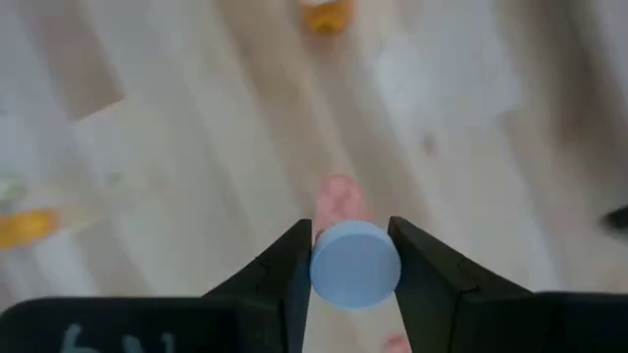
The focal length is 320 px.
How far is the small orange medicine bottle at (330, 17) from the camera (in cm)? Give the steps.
Real size ≈ 3.3 cm
Edges: (302, 17), (350, 17)
Size in pixels = 350 - 302 = 48 px
Depth = focal length × real size / size in pixels = 320 × 3.3 / 48 = 22.0 cm
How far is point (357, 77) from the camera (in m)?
0.222
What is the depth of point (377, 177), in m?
0.229
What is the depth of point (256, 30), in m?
0.221
